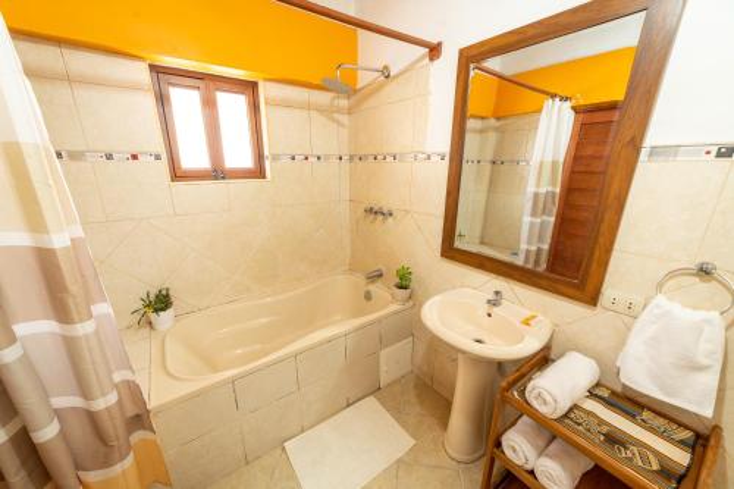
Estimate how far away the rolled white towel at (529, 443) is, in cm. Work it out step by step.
Edges: (537, 423), (511, 460)
Physical size ≈ 17.4 cm
Size in pixels = √((537 − 511)² + (460 − 423)²) = 45 px
Focal length ≈ 280 px
Depth = focal length × physical size / size in pixels = 280 × 17.4 / 45 = 108.3 cm
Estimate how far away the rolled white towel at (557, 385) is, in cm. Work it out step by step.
Edges: (534, 408), (591, 358)
Physical size ≈ 27.0 cm
Size in pixels = √((591 − 534)² + (408 − 358)²) = 76 px
Depth = focal length × physical size / size in pixels = 280 × 27.0 / 76 = 99.5 cm
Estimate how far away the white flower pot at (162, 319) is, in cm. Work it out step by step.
Edges: (150, 322), (175, 314)
Physical size ≈ 16.1 cm
Size in pixels = √((175 − 150)² + (322 − 314)²) = 26 px
Depth = focal length × physical size / size in pixels = 280 × 16.1 / 26 = 173.4 cm
